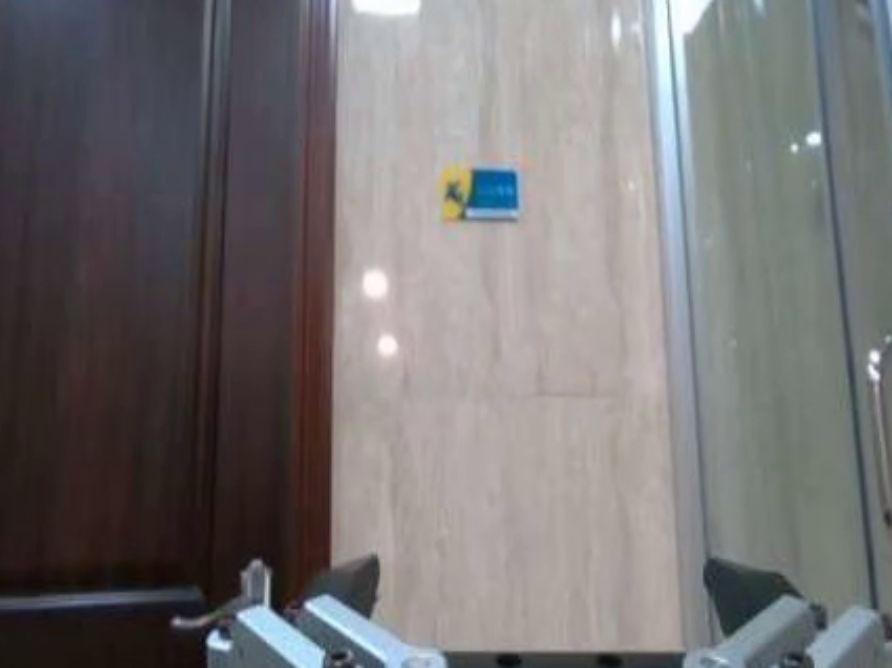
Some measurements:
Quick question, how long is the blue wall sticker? Looks like 115 mm.
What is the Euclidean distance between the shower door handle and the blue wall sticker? It comes to 625 mm.
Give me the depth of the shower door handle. The camera is 617 mm from the shower door handle.
